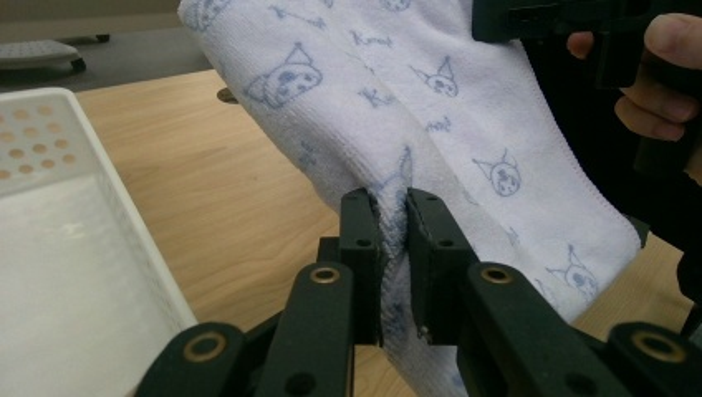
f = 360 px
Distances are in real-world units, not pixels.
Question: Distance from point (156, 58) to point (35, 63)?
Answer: The distance is about 45.9 centimeters.

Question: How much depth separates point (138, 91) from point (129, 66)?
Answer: Roughly 117.3 centimeters.

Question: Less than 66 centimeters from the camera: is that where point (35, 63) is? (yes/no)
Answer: no

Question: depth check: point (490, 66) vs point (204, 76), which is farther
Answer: That's point (204, 76).

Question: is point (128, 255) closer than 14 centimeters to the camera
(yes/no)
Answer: no

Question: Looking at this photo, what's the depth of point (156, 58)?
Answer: Around 172.6 centimeters.

